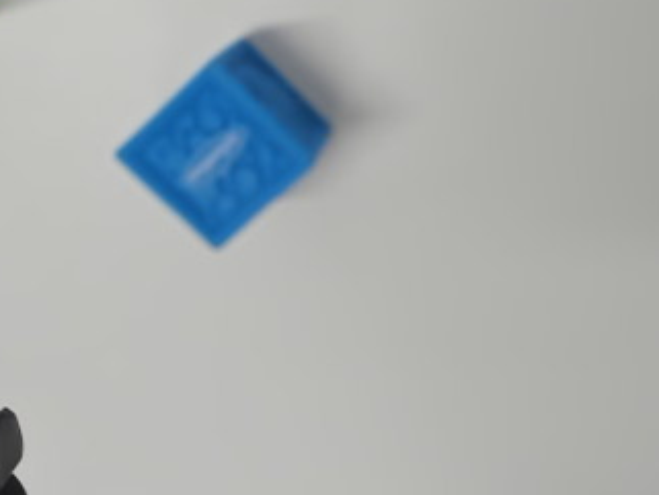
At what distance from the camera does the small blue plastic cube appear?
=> About 39.1 centimeters.
